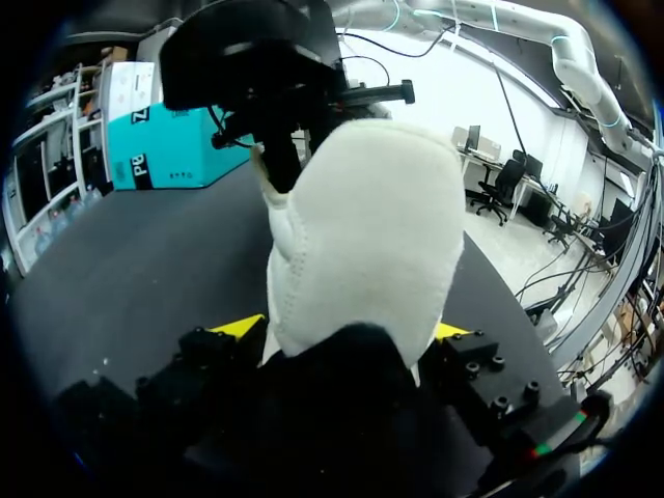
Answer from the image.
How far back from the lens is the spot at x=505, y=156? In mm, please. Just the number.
2807
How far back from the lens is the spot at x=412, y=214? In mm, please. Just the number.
60
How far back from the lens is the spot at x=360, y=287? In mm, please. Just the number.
66
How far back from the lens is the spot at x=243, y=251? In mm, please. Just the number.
186
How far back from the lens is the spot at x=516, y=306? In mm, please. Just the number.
161
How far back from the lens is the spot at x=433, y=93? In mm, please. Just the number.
2388
